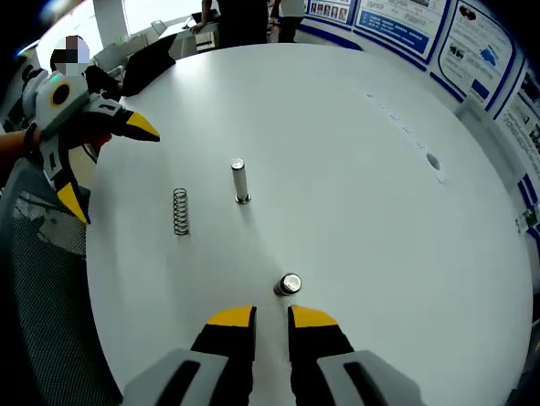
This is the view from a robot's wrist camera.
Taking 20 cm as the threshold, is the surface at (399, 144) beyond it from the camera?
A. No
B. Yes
B.
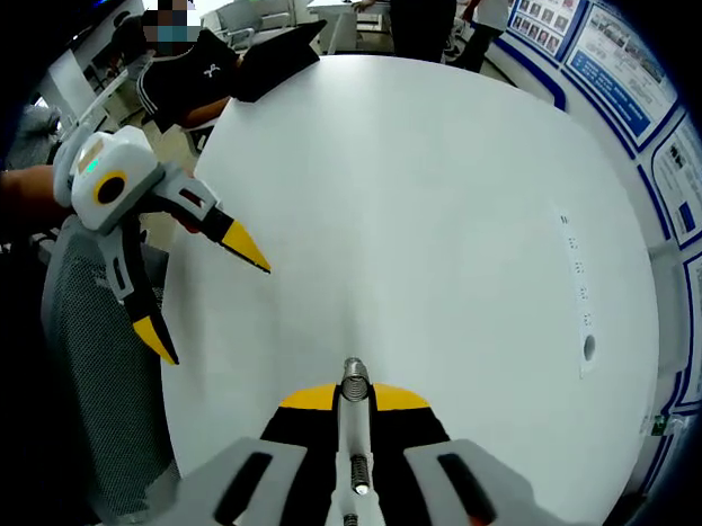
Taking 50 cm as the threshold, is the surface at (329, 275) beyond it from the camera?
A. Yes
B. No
B.
